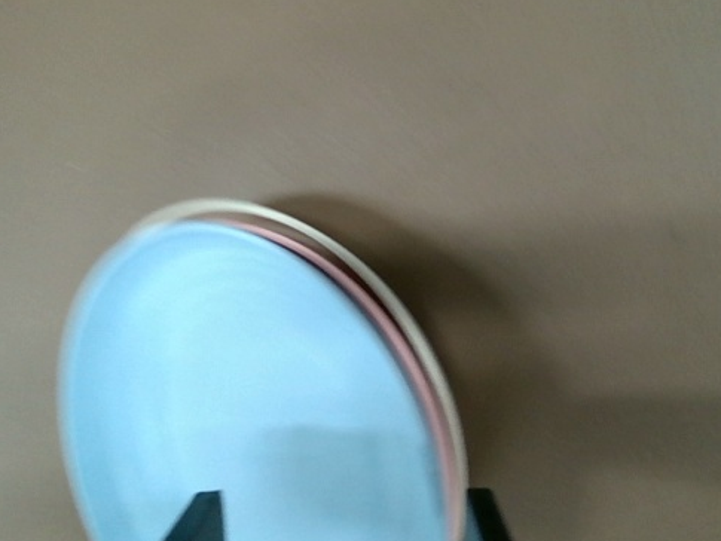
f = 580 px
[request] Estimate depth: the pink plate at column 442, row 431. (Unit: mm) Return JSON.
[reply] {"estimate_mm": 184}
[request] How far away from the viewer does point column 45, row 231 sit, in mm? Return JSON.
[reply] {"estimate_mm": 327}
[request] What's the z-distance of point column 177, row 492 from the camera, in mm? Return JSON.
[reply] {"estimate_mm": 259}
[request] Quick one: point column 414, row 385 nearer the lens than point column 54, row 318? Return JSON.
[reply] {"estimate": true}
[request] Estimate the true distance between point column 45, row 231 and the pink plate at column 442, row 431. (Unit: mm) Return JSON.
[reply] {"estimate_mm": 258}
